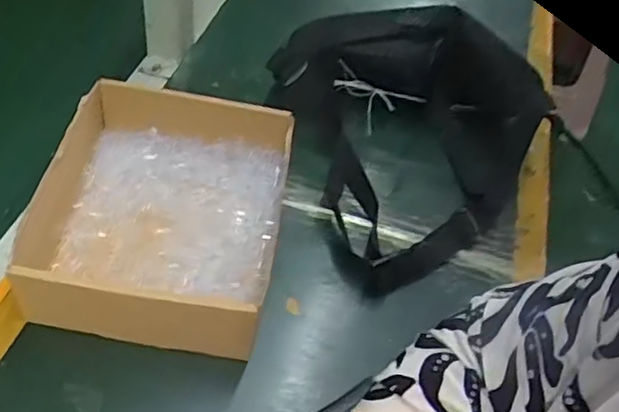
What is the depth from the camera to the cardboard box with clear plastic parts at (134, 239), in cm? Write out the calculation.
Edges: (29, 202), (276, 248)
True span across the line of sight ≈ 19.8 cm
Apparent span = √((276 − 29)² + (248 − 202)²) = 251 px
Focal length ≈ 630 px
Depth = focal length × true span / apparent span = 630 × 19.8 / 251 = 49.7 cm
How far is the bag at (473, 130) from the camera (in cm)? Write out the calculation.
Edges: (319, 18), (427, 275)
True span across the line of sight ≈ 25.7 cm
Apparent span = √((427 − 319)² + (275 − 18)²) = 279 px
Depth = focal length × true span / apparent span = 630 × 25.7 / 279 = 58.0 cm
